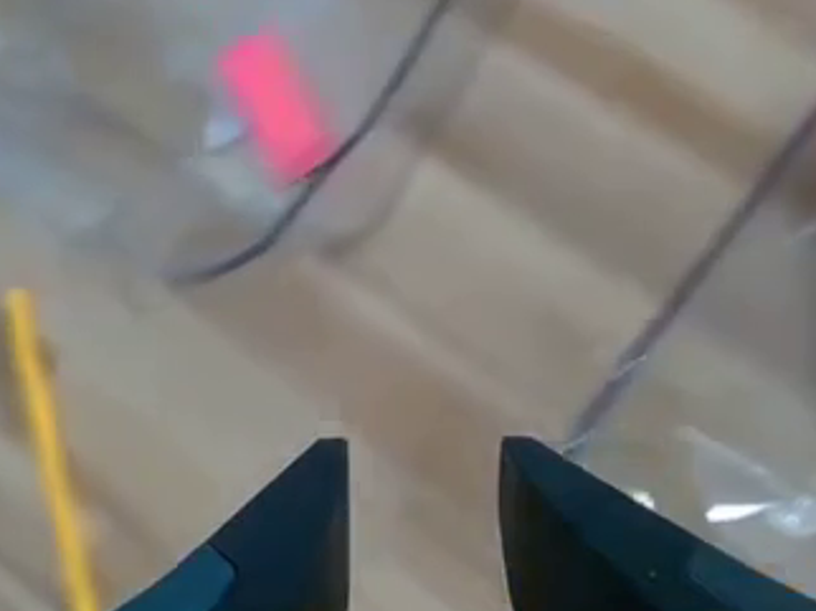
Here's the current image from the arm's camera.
How wide must the gripper open to fit around the pink eraser at (257, 67), in cm?
=> 2.6
what length is the pink eraser at (257, 67)
I need it in cm.
=> 5.6
